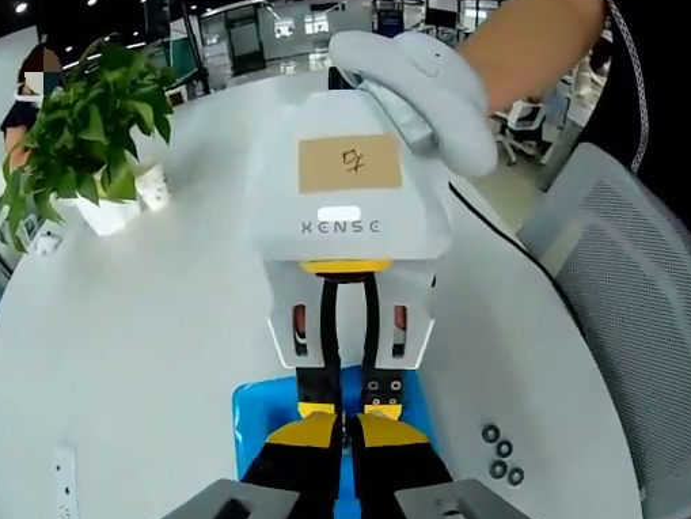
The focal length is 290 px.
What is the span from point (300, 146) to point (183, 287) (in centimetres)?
29.7

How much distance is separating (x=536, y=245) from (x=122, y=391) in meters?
0.52

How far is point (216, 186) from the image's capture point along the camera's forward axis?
17.95 inches

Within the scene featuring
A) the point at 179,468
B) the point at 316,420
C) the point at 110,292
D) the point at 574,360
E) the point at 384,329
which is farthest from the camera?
the point at 110,292

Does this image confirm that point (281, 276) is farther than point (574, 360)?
No

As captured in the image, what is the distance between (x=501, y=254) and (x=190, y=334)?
356 millimetres

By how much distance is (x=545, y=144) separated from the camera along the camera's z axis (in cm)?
195.3

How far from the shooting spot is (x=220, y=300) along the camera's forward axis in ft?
0.93

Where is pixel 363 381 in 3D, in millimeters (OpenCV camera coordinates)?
(9, 64, 141)

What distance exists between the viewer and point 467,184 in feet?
1.35

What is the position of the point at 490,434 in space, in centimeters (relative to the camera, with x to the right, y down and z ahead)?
(11.6, 13.5, 17.4)

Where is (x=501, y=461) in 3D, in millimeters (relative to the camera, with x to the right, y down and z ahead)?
(122, 152, 156)

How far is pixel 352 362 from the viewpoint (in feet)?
0.76

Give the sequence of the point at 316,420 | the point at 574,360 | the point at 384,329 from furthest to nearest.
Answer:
1. the point at 574,360
2. the point at 384,329
3. the point at 316,420

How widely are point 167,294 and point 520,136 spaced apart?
8.485 feet

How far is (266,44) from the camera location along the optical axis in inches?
169.01

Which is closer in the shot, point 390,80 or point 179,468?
point 390,80

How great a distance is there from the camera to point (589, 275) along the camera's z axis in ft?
0.82

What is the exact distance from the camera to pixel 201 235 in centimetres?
36.3

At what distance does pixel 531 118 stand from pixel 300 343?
2.34m

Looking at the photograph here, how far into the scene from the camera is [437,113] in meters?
0.07

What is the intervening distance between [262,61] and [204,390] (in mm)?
6098

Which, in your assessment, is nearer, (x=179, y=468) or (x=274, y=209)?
(x=274, y=209)
